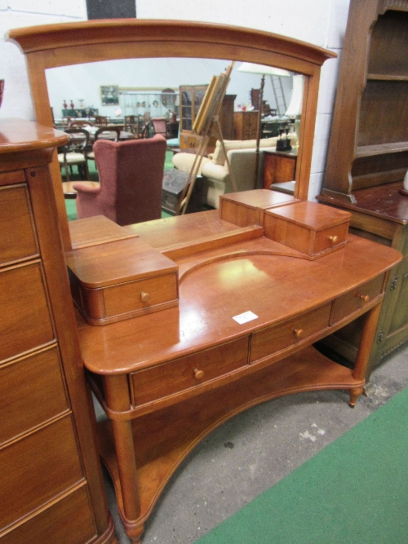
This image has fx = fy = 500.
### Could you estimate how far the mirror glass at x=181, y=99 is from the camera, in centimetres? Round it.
Its depth is about 207 cm.

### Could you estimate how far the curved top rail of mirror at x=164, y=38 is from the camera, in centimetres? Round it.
Its depth is about 186 cm.

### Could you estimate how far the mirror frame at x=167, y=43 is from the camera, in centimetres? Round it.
Its depth is about 188 cm.

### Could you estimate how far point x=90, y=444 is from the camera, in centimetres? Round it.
Its depth is about 177 cm.

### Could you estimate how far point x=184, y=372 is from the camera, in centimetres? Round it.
Its depth is about 174 cm.

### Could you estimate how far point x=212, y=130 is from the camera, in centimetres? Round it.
Its depth is about 224 cm.

